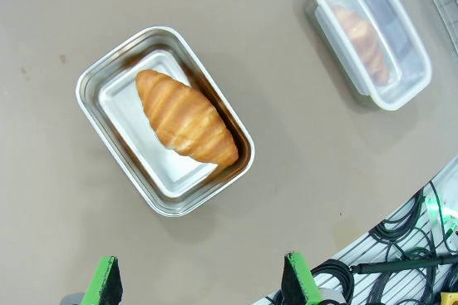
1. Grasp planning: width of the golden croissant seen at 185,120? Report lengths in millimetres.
66 mm wide.
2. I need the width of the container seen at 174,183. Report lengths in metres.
I'd say 0.133 m.
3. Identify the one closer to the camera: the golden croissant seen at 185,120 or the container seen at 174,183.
Looks like the golden croissant.
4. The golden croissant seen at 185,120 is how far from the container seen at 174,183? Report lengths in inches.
Around 3.4 in.
